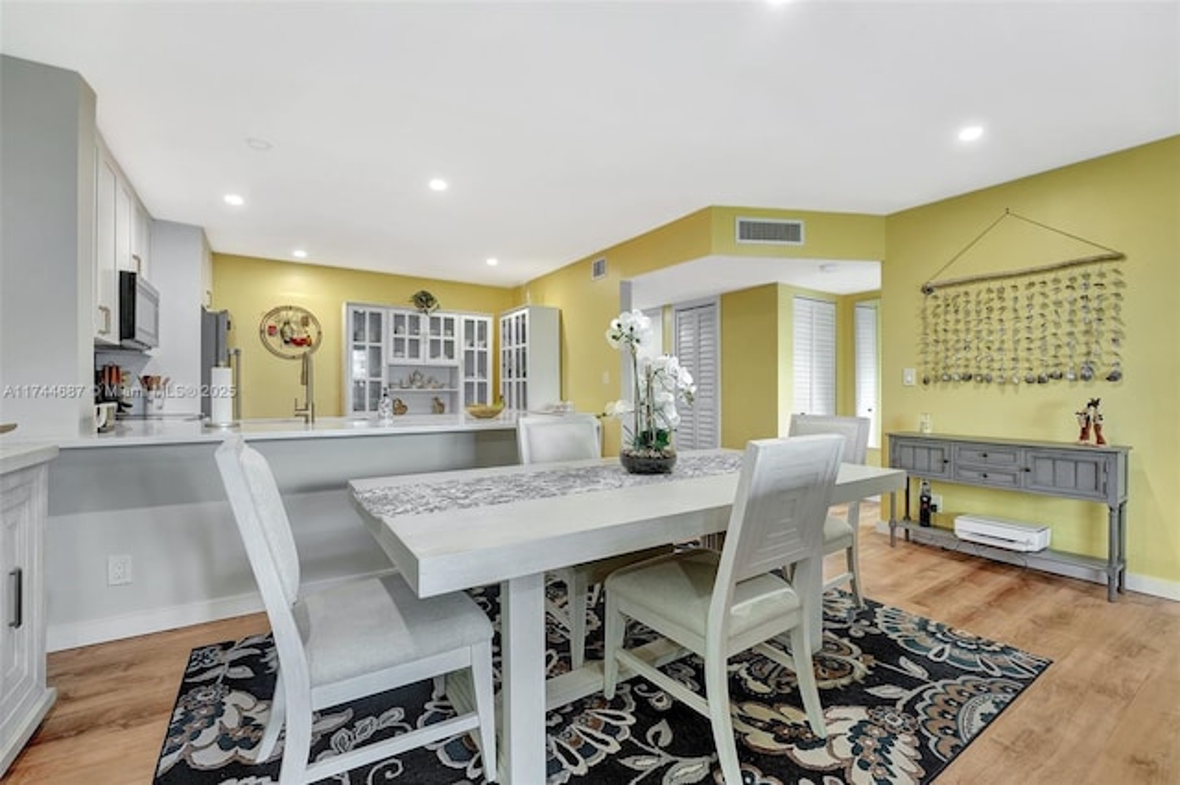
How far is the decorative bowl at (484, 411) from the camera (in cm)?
336.9
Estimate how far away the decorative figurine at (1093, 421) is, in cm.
302.3
